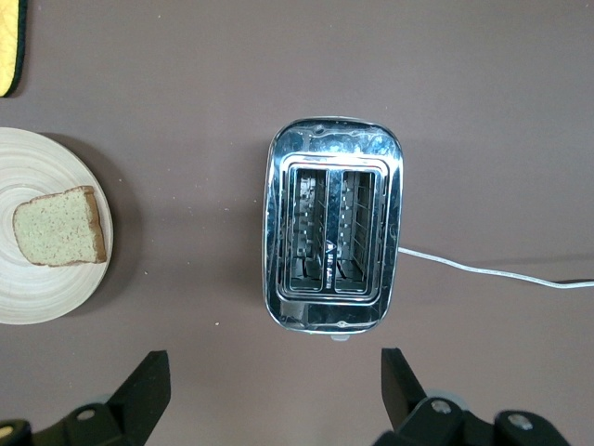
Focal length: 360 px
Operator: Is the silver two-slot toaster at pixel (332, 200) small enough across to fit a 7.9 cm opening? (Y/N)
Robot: N
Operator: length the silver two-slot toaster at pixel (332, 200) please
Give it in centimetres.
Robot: 25 cm
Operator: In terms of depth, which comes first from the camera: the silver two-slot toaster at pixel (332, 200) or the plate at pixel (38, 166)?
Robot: the silver two-slot toaster
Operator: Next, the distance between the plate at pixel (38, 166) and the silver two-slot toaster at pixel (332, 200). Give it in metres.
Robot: 0.47 m
